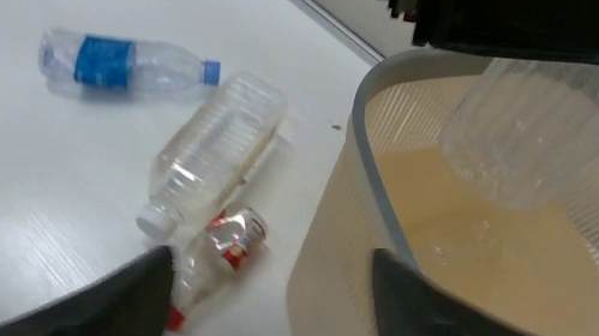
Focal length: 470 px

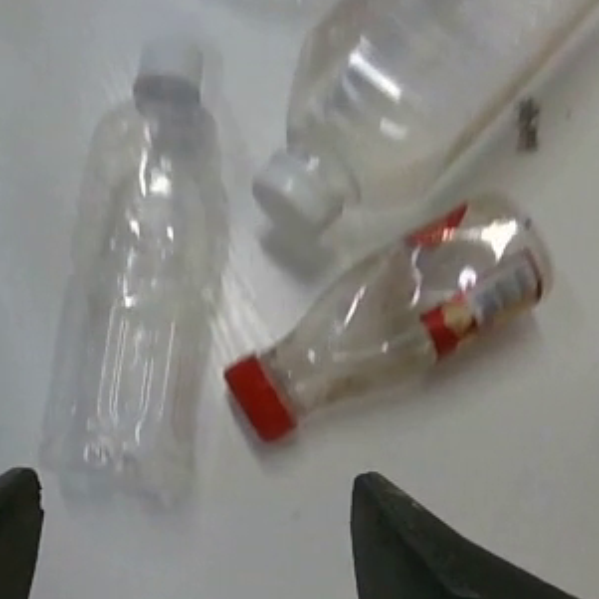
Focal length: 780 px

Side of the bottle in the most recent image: right.
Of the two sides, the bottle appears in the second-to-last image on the left.
